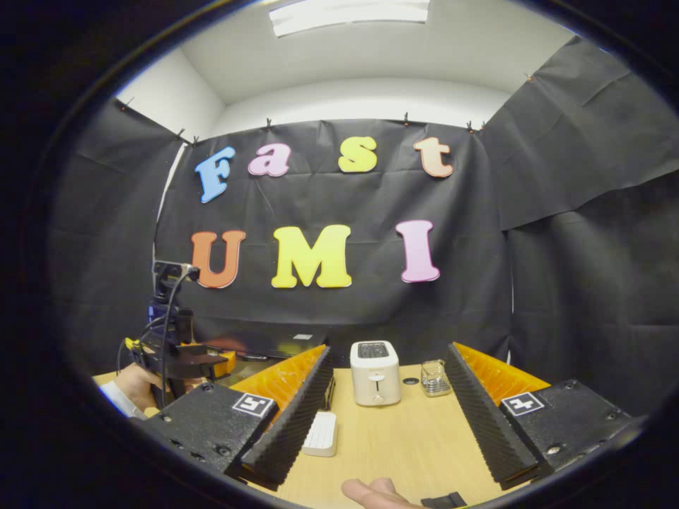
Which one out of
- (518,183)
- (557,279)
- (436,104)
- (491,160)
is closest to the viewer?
(557,279)

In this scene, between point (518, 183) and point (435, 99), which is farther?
point (435, 99)

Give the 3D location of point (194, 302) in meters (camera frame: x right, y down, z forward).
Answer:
(-0.729, 0.253, 0.936)

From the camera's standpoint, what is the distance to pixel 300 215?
3.446ft

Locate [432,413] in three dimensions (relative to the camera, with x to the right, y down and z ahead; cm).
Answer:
(22.9, 49.8, 43.9)

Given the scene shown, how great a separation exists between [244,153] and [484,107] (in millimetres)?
1833

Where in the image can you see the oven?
(265, 346)

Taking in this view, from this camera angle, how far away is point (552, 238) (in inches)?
21.91

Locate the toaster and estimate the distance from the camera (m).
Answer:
(375, 363), 0.542 m

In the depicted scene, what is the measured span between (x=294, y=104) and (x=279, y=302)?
1.588m

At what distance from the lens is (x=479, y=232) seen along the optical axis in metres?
0.916

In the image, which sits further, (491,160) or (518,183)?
(491,160)

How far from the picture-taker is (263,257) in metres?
1.019

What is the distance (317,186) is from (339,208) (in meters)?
0.176

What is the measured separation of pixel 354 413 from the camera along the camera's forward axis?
0.490 meters

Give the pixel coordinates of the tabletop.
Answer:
(407, 438)

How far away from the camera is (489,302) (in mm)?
843

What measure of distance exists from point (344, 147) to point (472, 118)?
0.996 metres

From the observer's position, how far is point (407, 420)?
1.382ft

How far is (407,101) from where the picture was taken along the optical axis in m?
1.245

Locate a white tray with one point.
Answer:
(320, 433)

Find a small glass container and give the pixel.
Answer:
(435,379)
